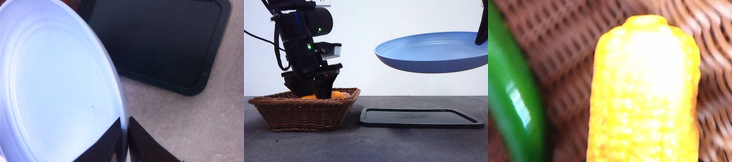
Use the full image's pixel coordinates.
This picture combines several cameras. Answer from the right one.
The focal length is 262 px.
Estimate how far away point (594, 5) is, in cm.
14.2
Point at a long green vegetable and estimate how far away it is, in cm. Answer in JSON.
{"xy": [505, 95], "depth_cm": 11.4}
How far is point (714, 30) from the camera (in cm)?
10.8
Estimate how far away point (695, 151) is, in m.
0.093
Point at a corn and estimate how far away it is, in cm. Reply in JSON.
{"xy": [643, 129], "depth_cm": 8.3}
